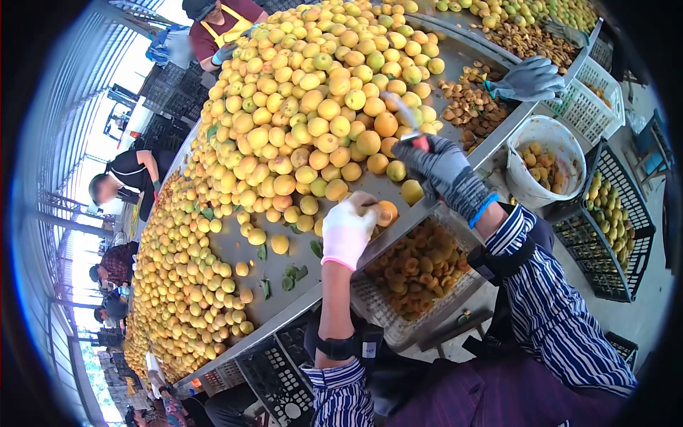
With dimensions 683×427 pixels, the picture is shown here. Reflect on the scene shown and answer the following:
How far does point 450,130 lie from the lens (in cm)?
40.2

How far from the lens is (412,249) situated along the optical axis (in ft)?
2.242

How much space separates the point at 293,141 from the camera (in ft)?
1.494

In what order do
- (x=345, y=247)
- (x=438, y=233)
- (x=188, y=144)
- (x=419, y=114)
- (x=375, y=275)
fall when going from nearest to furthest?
(x=345, y=247) < (x=419, y=114) < (x=438, y=233) < (x=375, y=275) < (x=188, y=144)

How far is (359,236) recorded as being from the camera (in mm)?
308

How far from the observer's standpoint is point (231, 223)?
650mm

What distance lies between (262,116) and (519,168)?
709 mm

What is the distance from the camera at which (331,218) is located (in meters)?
0.323

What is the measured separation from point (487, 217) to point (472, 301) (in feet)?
1.989

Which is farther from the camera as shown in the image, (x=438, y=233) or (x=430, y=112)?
(x=438, y=233)

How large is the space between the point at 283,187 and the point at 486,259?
43.3cm

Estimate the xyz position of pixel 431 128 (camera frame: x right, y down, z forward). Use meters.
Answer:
(0.175, -0.192, 0.403)

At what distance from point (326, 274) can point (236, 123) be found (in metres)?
0.423

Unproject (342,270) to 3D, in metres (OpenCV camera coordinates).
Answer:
(-0.007, 0.068, 0.293)

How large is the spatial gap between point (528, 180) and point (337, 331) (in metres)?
0.607

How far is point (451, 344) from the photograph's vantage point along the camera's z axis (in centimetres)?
65.1

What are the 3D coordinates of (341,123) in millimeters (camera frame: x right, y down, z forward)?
(-13, -190, 400)

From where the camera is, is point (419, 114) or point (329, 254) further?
point (419, 114)

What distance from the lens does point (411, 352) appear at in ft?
2.298

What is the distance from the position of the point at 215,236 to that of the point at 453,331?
91.1cm

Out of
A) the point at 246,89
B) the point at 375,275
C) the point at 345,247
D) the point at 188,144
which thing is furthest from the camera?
the point at 188,144

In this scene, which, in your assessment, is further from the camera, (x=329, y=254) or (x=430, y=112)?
(x=430, y=112)

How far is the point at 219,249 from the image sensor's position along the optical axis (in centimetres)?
64.3
